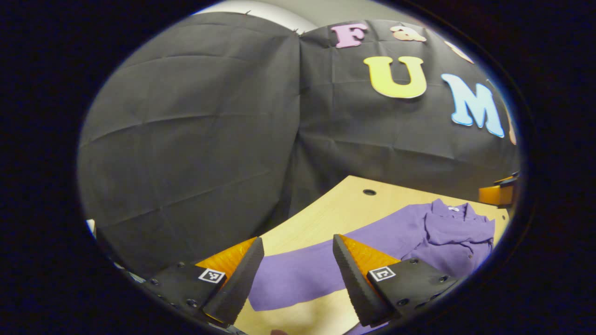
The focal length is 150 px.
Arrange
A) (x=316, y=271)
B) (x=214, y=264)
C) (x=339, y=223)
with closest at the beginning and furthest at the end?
(x=214, y=264)
(x=316, y=271)
(x=339, y=223)

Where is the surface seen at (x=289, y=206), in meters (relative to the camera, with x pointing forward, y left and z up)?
(1.171, 0.069, -0.338)

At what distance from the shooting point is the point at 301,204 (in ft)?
3.92

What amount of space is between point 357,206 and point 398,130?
509mm

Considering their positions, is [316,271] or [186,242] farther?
[186,242]

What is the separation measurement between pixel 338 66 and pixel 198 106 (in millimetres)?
899

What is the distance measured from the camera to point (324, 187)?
1.00 meters

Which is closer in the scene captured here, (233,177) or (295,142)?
(233,177)

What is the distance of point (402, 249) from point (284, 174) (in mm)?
925

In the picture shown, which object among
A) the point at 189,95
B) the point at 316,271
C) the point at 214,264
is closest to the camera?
the point at 214,264

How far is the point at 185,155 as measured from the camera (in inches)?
21.39

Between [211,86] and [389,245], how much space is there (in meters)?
0.99

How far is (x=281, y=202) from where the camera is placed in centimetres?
108.1

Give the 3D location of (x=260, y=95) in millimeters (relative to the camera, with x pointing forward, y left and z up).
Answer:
(797, 238, 526)

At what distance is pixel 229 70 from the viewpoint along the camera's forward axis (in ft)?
1.94

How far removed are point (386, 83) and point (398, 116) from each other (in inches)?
9.16

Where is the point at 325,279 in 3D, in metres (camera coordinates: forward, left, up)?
(0.190, -0.047, -0.219)

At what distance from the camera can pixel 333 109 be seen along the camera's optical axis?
0.85 meters

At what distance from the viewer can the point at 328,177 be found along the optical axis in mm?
963

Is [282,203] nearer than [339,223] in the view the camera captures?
No

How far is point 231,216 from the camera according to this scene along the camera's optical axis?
77.0 centimetres

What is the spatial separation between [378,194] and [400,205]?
111mm

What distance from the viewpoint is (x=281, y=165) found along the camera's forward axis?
1029 millimetres
